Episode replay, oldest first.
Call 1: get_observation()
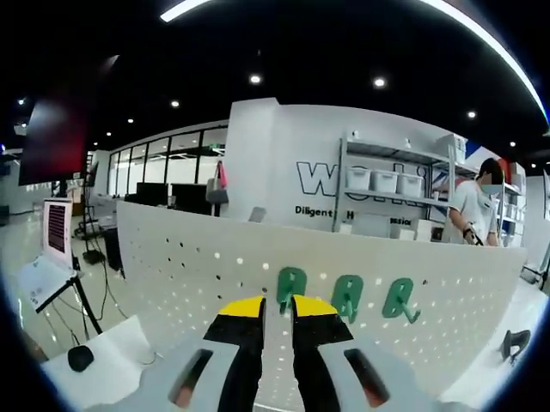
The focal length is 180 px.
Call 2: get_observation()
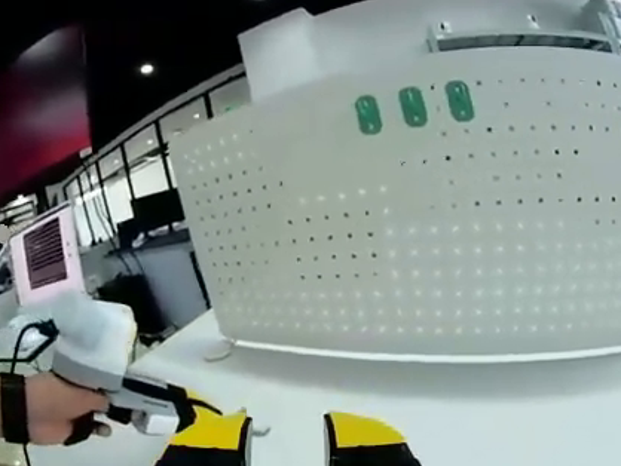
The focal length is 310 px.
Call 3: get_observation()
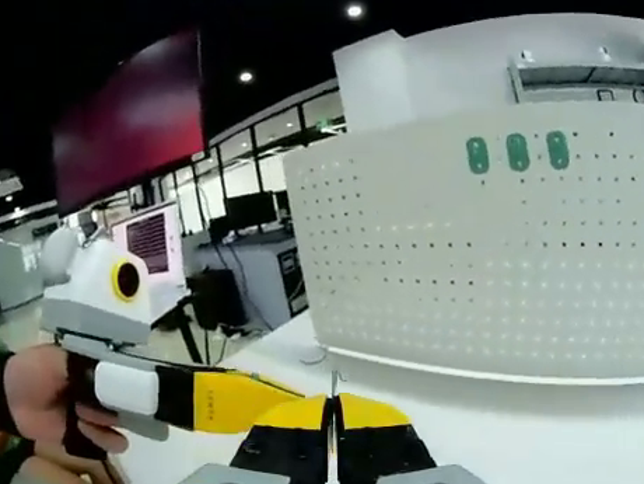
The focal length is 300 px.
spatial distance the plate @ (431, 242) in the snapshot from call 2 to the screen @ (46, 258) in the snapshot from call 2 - 0.85 m
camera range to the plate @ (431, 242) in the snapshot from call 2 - 0.34 m
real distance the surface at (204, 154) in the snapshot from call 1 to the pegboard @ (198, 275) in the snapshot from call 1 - 3.82 m
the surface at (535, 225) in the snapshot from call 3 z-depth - 0.28 m
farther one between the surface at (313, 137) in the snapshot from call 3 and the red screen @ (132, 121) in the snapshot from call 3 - the surface at (313, 137) in the snapshot from call 3
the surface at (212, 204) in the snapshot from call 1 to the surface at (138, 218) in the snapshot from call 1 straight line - 2.43 m
